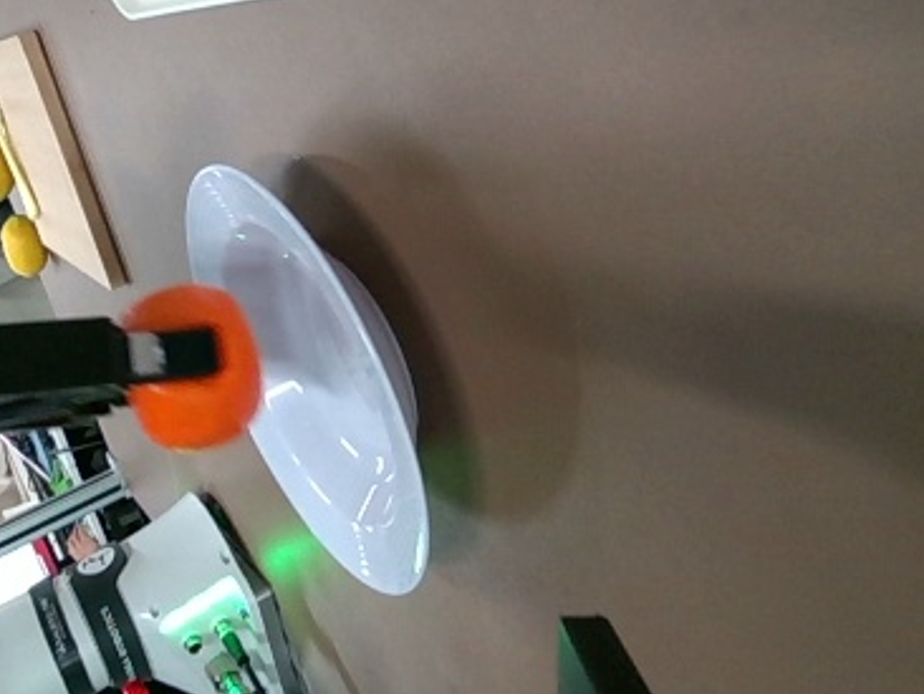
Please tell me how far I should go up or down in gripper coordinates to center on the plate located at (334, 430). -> 6.1 centimetres down
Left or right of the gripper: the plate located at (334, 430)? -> Right
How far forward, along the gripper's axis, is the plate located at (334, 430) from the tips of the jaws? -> Around 34.3 centimetres
